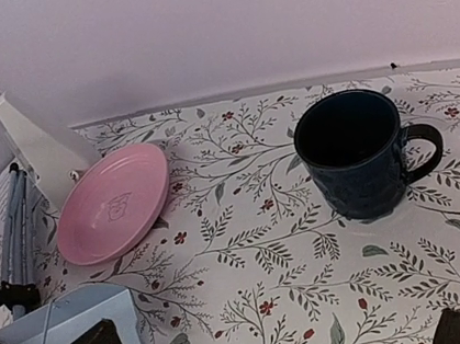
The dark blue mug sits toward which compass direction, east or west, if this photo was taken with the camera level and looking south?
west
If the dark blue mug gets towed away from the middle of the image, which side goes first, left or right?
right
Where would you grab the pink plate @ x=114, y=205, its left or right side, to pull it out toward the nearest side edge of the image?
left
